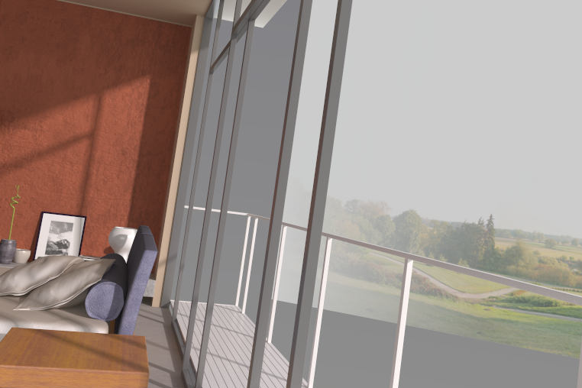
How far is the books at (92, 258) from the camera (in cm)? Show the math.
Edges: (80, 256), (101, 257)
True size ≈ 21.8 cm
Size in pixels = √((101 − 80)² + (257 − 256)²) = 21 px
Focal length ≈ 680 px
Distance = focal length × true size ÷ size in pixels = 680 × 21.8 ÷ 21 = 705.9 cm
